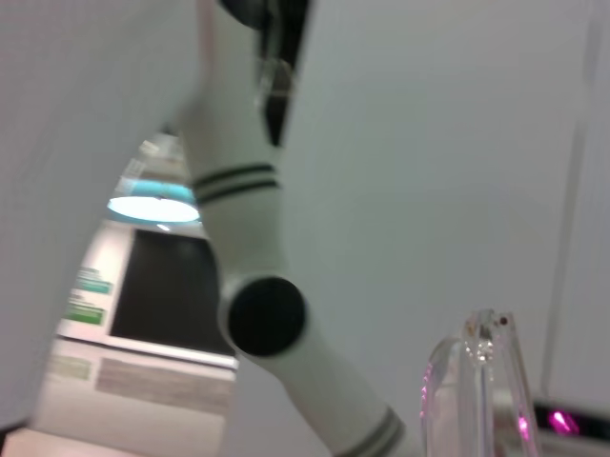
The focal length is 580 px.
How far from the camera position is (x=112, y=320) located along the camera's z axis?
4.923 meters

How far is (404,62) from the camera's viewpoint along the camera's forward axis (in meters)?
0.755

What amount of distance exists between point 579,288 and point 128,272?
15.341 feet

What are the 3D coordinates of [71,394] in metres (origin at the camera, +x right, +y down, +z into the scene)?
(-1.578, 1.076, 3.827)

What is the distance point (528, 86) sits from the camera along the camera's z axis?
2.345ft

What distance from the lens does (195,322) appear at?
4.756 metres

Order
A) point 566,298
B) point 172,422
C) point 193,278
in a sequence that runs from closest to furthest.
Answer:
1. point 566,298
2. point 172,422
3. point 193,278

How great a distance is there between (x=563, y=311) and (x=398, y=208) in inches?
8.85

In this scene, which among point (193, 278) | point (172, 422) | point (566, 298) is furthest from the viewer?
point (193, 278)

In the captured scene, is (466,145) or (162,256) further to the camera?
(162,256)

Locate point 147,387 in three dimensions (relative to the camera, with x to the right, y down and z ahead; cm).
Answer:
(-118.5, 113.4, 419.6)

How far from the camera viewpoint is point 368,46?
2.529 ft

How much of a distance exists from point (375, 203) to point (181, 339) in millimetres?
4317

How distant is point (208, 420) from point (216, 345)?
101.0 centimetres

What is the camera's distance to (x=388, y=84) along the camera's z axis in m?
0.756

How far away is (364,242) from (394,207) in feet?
0.191

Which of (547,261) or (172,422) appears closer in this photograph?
(547,261)

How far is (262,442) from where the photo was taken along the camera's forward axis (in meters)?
0.734

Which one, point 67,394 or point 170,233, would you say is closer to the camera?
point 67,394

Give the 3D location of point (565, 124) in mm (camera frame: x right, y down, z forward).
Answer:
(305, -129, 699)

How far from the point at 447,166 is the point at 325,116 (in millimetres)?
175

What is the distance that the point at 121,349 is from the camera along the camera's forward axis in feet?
16.361

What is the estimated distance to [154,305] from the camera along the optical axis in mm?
4861
